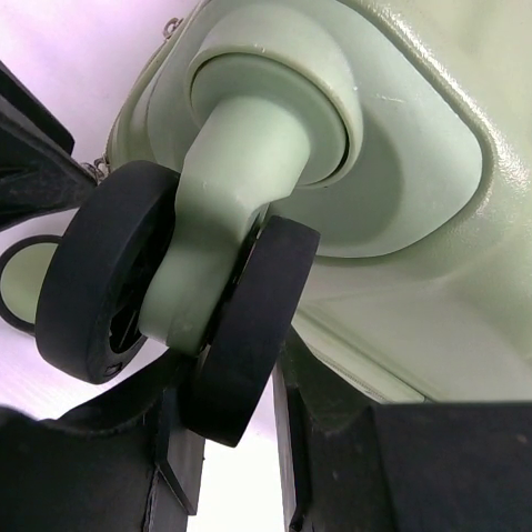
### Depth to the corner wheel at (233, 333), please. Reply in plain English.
Relative to the camera, the corner wheel at (233, 333) sits at a depth of 9.8 centimetres.

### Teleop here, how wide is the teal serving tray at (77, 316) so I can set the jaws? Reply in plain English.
There isn't a teal serving tray in this view.

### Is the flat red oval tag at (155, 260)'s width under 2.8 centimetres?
I can't see the flat red oval tag here.

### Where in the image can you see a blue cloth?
There isn't a blue cloth in this view.

